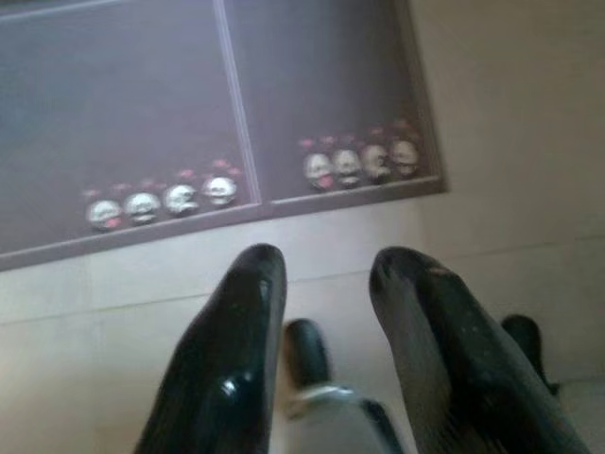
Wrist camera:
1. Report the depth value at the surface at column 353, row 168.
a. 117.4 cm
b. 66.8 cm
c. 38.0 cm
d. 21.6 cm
b. 66.8 cm
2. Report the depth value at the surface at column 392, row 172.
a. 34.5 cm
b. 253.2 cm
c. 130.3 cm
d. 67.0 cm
d. 67.0 cm
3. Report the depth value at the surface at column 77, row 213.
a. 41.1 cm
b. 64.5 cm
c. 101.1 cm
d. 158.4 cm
b. 64.5 cm
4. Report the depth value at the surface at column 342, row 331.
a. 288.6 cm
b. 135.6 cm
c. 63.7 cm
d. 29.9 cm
c. 63.7 cm
